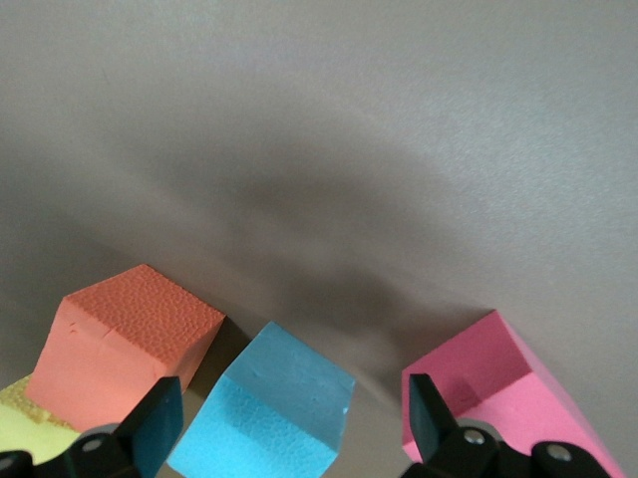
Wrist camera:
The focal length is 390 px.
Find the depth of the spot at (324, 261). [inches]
Maybe 8.1 in.

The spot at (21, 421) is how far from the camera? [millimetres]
194 mm or so.

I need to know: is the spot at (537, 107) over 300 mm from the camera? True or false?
False

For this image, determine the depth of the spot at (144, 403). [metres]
0.125 m.

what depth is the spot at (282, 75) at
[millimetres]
Its depth is about 191 mm.

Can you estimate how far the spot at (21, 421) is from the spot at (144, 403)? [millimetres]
Approximately 123 mm.

